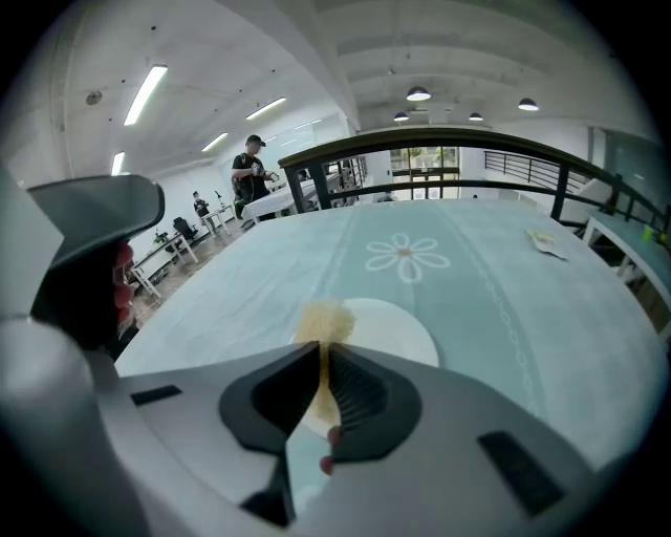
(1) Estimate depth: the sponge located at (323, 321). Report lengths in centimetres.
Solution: 11.7
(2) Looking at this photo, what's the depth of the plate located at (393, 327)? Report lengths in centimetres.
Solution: 16.2
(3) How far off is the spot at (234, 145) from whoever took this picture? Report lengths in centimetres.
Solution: 402.5
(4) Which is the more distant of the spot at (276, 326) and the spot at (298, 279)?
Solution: spot at (298, 279)
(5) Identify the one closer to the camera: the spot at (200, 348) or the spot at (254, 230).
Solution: spot at (200, 348)
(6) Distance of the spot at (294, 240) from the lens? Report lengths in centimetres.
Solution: 43.8
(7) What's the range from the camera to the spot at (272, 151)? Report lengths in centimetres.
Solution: 418.2
